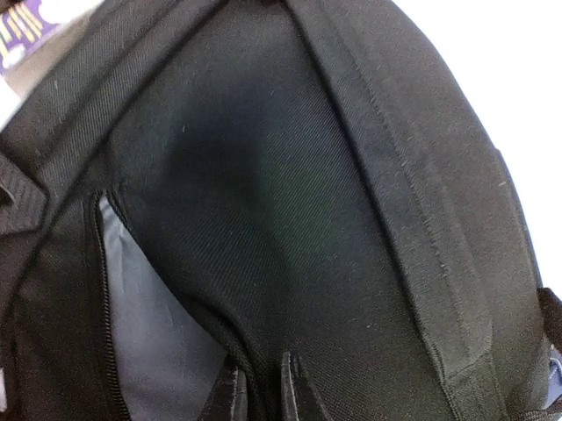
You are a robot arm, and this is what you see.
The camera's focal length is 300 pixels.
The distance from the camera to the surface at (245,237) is 129 mm.
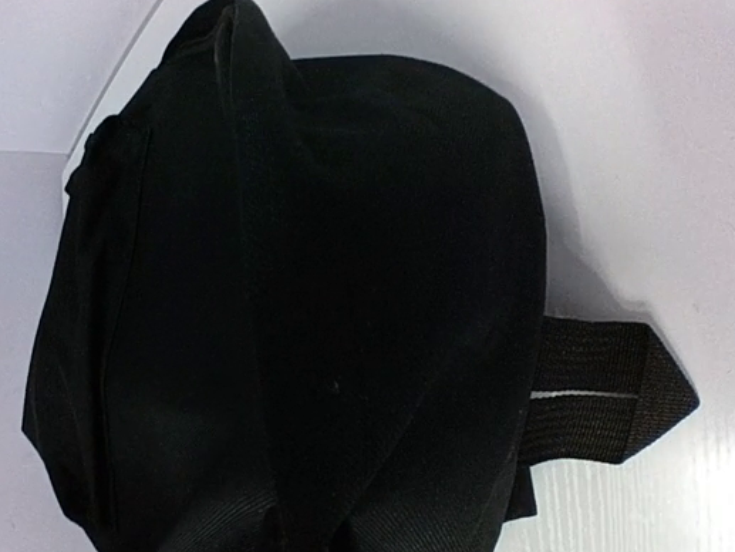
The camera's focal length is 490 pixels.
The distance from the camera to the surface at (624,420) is 165 mm.
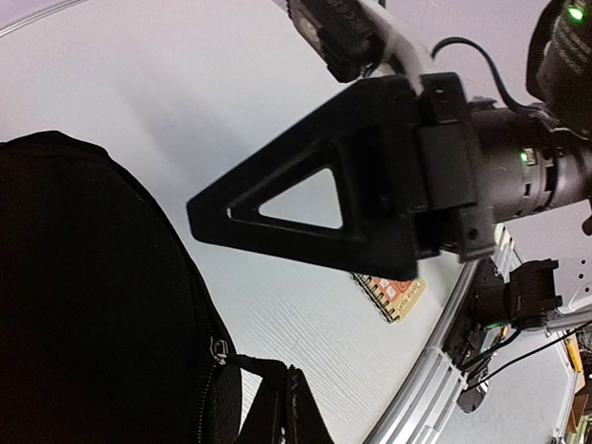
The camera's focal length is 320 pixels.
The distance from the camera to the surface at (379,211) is 105 mm.
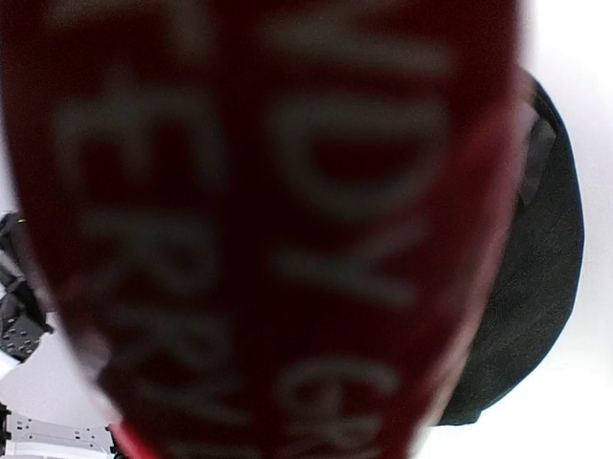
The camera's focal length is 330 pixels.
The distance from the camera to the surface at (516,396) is 174 mm.
